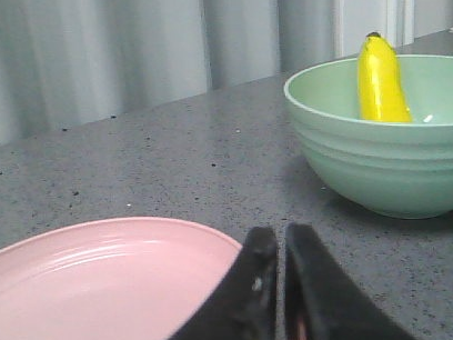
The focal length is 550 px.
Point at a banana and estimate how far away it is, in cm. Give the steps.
Position in the image: (381, 96)
Edge pixels: (358, 80), (399, 76)
Apparent span = √((399 − 358)² + (80 − 76)²) = 41 px
Real span ≈ 3.5 cm
Depth = focal length × real span / apparent span = 550 × 3.5 / 41 = 47.0 cm
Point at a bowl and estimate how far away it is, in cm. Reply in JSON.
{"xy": [435, 163], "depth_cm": 34.7}
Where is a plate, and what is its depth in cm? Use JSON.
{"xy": [38, 323], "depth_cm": 32.6}
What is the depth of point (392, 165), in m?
0.350
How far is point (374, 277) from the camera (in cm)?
36.0
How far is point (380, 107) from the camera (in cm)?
46.1
